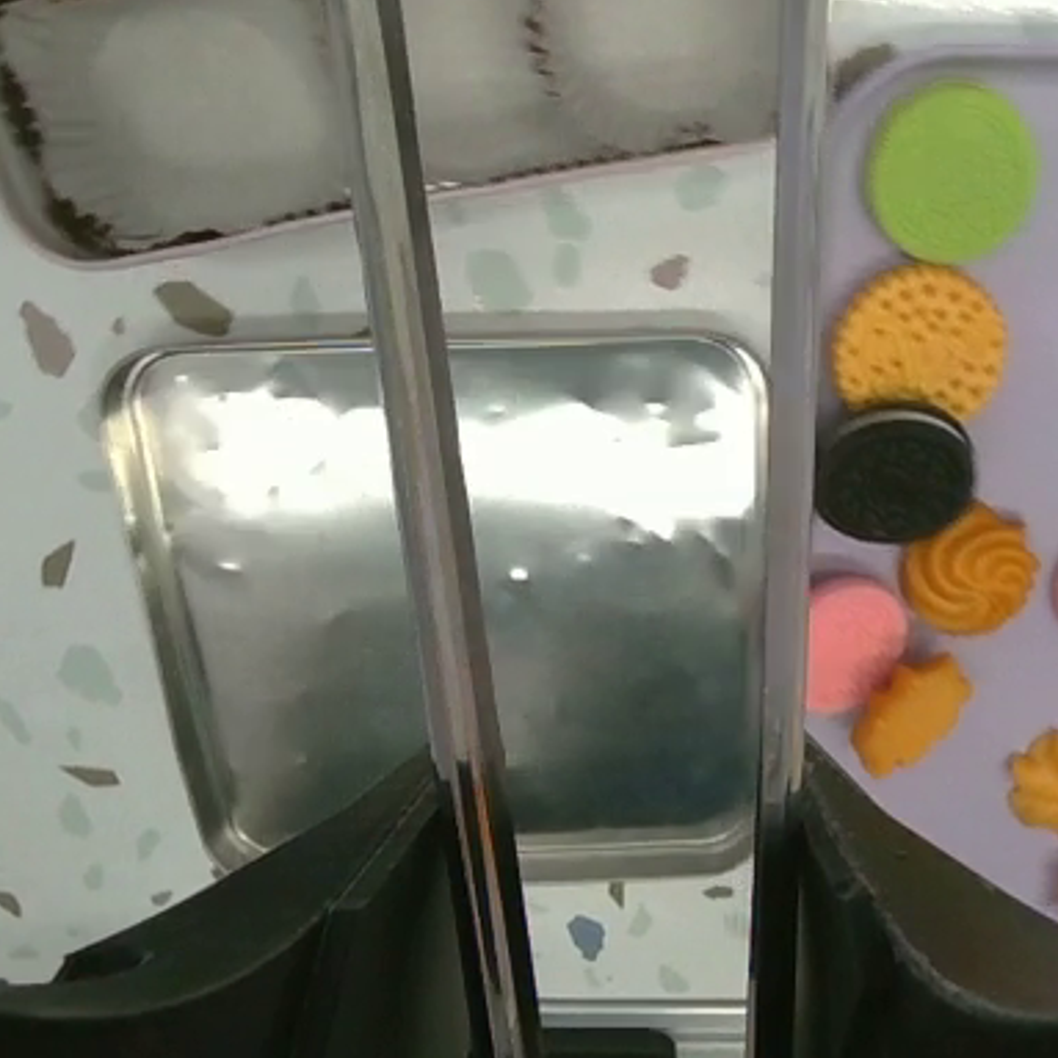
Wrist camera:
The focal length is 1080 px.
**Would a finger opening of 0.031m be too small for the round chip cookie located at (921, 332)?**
yes

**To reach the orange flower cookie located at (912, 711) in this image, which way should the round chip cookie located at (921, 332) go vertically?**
down

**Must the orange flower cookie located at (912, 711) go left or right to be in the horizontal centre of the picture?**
left

